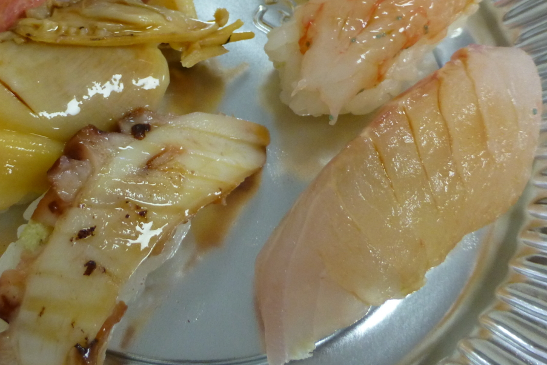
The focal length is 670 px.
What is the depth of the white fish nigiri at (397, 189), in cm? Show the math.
Edge pixels: (261, 318), (537, 71)
Physical size ≈ 8.3 cm
Size in pixels = √((537 - 261)² + (318 - 71)²) = 370 px
Depth = focal length · physical size / size in pixels = 670 · 8.3 / 370 = 15.0 cm
